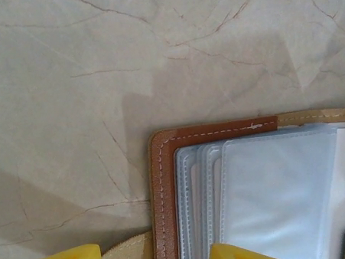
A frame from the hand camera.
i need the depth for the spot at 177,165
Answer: ~11.4 cm.
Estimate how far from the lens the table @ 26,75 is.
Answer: ~9.3 cm.
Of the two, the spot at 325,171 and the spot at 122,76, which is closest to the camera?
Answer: The spot at 122,76.
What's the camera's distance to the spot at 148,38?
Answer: ~10.6 cm.
